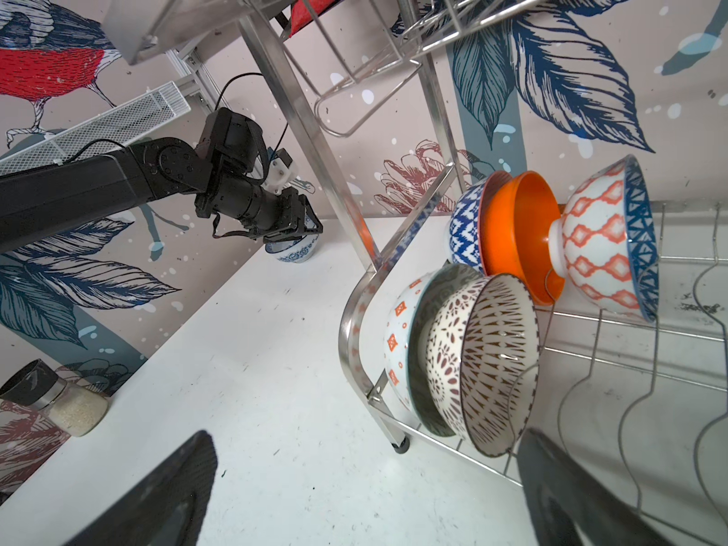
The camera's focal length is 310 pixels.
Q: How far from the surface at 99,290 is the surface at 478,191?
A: 0.716 m
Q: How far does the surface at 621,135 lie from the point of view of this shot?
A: 0.376 m
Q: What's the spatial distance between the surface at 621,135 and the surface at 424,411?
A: 0.413 m
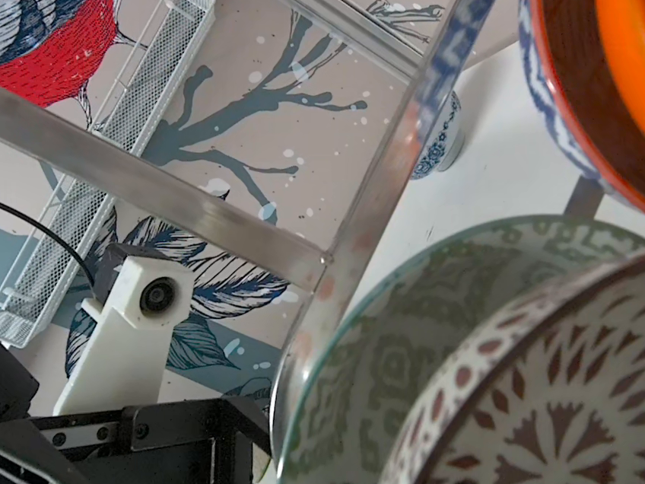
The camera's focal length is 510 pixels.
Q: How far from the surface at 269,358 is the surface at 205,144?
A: 0.312 m
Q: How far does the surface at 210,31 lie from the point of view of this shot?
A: 0.756 m
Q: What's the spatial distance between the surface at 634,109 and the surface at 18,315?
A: 0.766 m
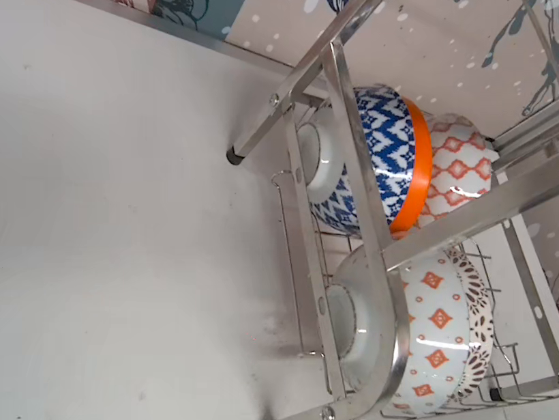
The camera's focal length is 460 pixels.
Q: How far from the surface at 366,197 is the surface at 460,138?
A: 0.156 m
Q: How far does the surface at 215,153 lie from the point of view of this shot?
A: 0.425 m
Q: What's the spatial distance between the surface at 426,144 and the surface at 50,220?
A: 0.270 m
